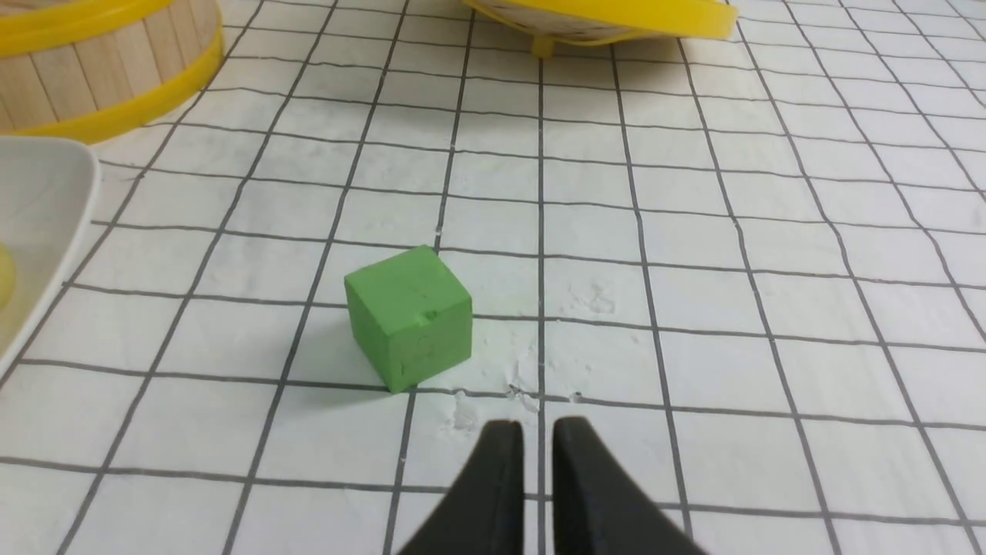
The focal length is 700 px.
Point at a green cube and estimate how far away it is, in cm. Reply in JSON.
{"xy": [407, 316], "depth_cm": 24.0}
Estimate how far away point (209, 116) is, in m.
0.380
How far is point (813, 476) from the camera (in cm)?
24.5
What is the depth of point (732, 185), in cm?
36.6
